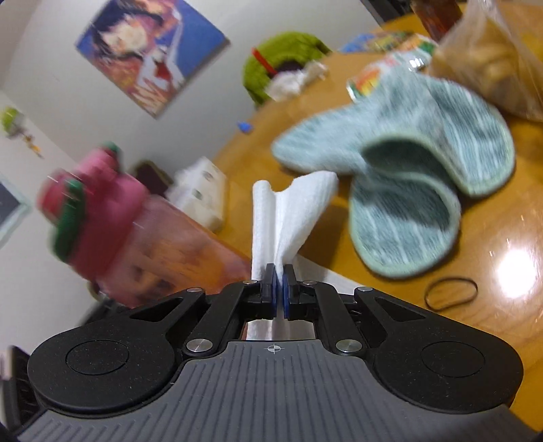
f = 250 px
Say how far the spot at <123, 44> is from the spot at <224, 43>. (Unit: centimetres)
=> 72.1 centimeters.
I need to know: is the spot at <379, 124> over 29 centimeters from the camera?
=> No.
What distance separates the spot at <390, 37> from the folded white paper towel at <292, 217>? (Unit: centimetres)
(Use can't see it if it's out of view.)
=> 46.6 centimeters.
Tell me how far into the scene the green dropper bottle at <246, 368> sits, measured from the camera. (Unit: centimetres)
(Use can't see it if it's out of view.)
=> can't see it
